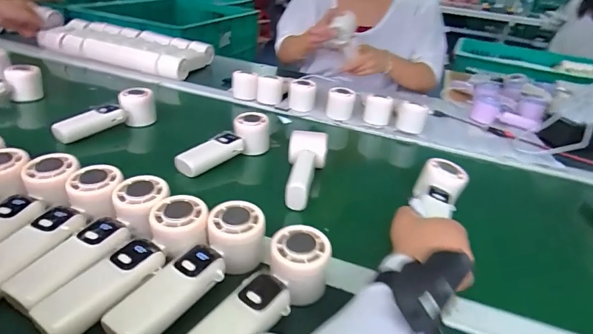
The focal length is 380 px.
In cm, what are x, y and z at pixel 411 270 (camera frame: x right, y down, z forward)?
(9.1, 8.2, 30.3)

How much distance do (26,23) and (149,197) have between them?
0.889 metres

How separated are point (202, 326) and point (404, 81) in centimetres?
92.8

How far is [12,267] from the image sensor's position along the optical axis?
335mm

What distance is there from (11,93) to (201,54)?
45.2 cm

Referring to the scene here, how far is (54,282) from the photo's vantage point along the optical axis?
12.84 inches

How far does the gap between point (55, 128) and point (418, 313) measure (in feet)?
1.943

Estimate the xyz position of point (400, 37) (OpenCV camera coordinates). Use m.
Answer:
(0.282, -0.351, 1.040)

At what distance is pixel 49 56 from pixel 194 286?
3.121 ft

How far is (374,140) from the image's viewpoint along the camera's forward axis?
78.8cm

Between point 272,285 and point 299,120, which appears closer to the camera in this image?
point 272,285

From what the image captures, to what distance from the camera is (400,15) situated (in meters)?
0.973

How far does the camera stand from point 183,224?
0.365 m

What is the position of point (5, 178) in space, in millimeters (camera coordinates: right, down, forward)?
(-318, 12, 417)

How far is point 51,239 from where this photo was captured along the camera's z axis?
36.2 centimetres

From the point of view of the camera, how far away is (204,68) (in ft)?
3.421

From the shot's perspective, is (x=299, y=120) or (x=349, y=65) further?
(x=349, y=65)

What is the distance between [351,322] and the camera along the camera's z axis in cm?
28.2

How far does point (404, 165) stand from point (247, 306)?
56.7 centimetres

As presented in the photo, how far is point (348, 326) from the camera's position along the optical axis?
27.9cm

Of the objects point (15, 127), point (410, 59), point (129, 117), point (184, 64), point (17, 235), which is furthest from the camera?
point (410, 59)

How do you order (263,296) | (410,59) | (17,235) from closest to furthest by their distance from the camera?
(263,296) < (17,235) < (410,59)

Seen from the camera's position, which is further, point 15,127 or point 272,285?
point 15,127
